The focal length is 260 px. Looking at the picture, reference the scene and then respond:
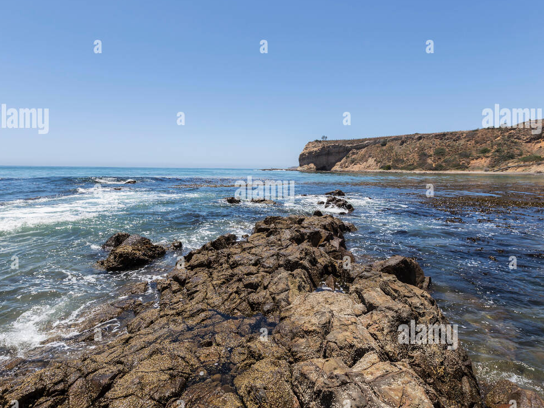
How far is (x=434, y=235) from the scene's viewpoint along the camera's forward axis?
1611 centimetres

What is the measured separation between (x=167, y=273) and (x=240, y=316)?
517cm

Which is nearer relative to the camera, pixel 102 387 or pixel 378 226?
pixel 102 387

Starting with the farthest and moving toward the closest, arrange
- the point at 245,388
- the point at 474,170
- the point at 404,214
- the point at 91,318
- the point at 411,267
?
1. the point at 474,170
2. the point at 404,214
3. the point at 411,267
4. the point at 91,318
5. the point at 245,388

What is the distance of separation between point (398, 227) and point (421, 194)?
21940mm

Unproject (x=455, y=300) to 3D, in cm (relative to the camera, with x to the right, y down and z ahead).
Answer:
(588, 316, 828)

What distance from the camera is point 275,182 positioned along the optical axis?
210 feet

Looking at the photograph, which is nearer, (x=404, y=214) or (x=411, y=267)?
(x=411, y=267)

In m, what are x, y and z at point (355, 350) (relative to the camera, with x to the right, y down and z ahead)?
(1.53, 2.75, 4.67)

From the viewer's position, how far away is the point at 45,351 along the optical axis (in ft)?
18.6

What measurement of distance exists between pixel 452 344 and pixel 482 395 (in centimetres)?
89

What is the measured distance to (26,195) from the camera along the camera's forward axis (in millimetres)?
32089

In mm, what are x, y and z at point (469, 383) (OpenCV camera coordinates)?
(3543, 3262, 4575)

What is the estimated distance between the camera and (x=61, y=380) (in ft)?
13.5

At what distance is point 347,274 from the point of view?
9.37 metres

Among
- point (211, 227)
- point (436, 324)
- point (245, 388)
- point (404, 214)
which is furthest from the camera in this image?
point (404, 214)

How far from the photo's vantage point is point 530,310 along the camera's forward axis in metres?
7.67

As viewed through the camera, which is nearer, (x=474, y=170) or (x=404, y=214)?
(x=404, y=214)

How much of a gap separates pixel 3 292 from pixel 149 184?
52.6m

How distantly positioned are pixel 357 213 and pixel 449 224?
744 centimetres

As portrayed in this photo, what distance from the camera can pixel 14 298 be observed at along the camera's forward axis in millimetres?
8010

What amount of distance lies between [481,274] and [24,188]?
56.7 meters

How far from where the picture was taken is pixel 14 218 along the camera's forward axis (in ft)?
61.1
